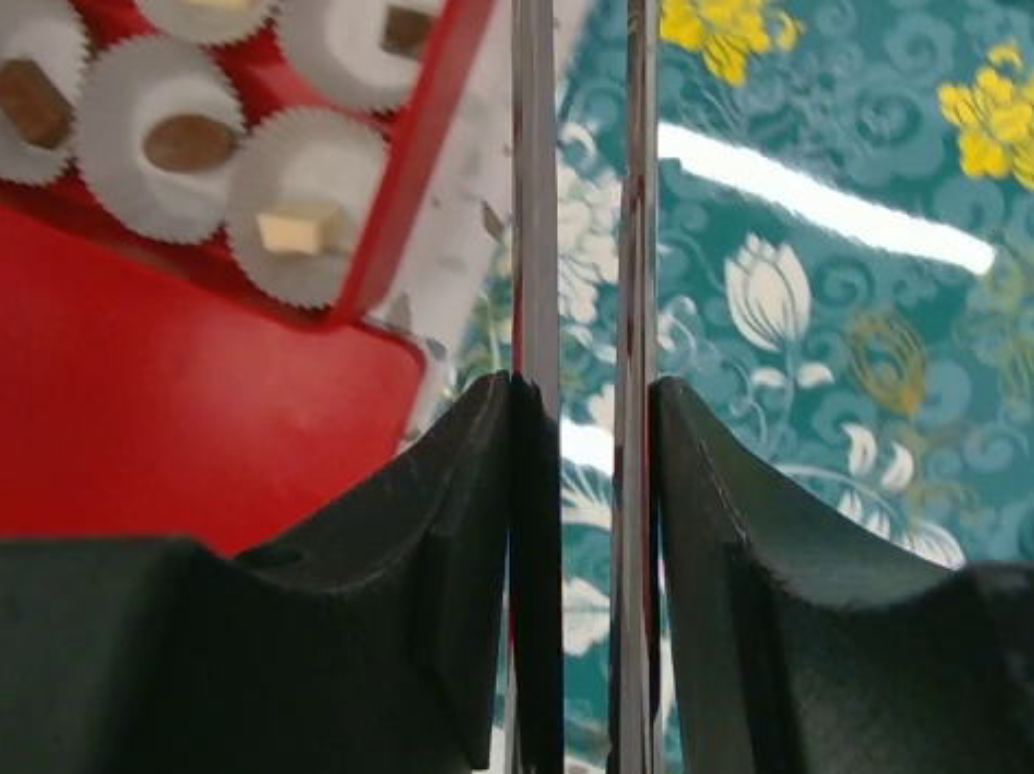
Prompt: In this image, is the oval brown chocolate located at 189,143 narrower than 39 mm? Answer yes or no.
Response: yes

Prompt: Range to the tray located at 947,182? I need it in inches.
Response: about 14.0 in

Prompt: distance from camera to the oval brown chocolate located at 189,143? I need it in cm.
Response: about 35.1 cm

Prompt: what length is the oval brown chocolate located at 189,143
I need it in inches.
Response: about 1.5 in

